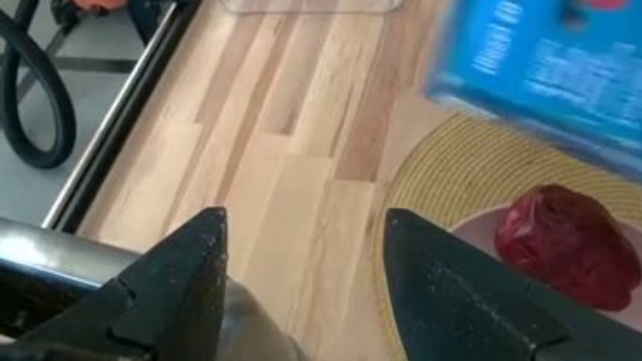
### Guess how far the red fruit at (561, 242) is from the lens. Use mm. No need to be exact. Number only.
351

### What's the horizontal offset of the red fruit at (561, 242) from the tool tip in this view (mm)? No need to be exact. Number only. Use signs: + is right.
177

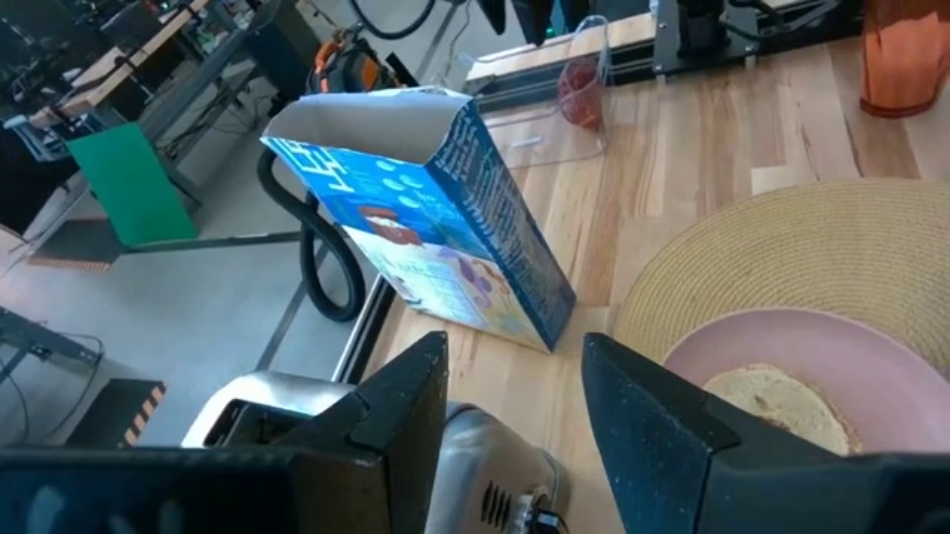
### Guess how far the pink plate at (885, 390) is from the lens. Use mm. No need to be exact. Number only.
338

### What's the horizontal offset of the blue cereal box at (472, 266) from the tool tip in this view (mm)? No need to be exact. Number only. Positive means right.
-16

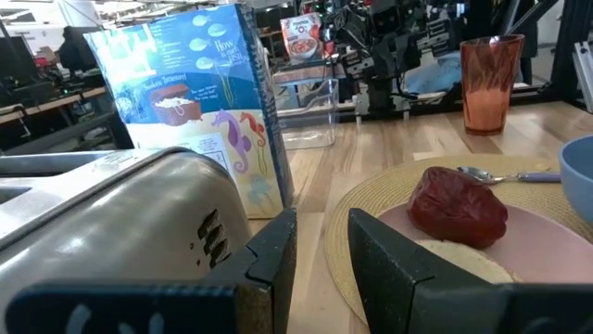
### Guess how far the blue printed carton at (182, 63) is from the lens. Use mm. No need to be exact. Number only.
344

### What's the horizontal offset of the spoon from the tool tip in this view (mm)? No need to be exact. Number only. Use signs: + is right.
314

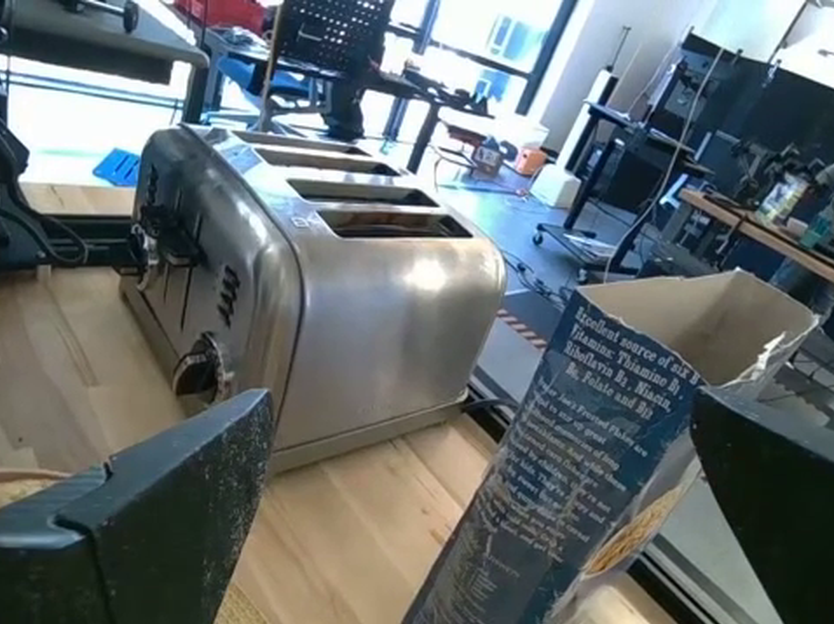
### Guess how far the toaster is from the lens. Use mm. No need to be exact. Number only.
363

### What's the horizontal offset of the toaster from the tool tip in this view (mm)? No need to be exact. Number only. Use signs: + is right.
-89

